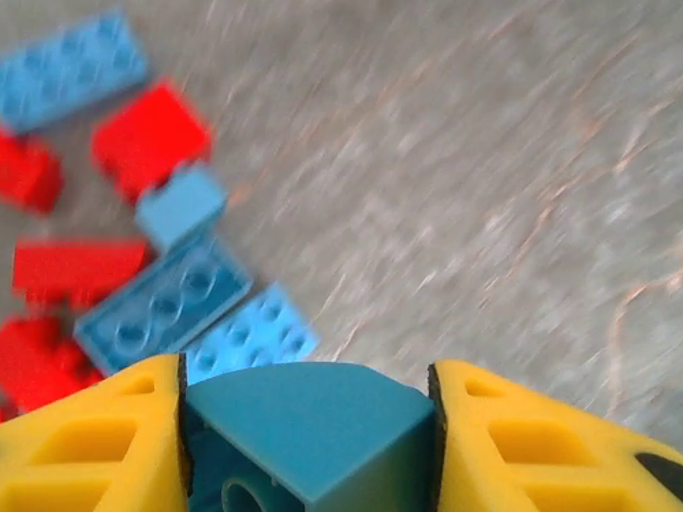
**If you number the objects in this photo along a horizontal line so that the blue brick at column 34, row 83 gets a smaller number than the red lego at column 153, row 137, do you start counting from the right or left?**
left

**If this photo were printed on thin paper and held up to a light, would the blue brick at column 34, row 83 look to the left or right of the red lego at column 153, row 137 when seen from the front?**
left

